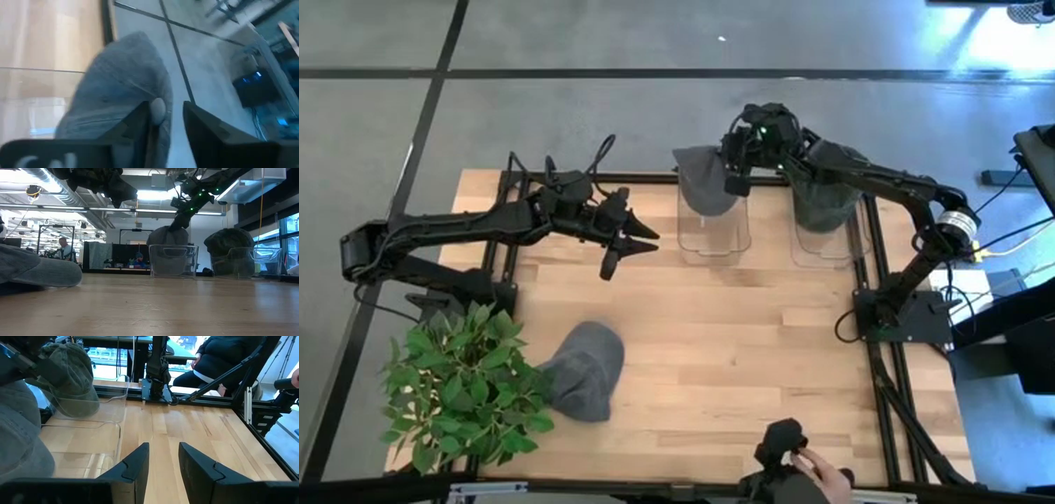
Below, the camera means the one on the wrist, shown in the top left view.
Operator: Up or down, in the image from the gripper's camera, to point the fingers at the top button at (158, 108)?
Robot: up
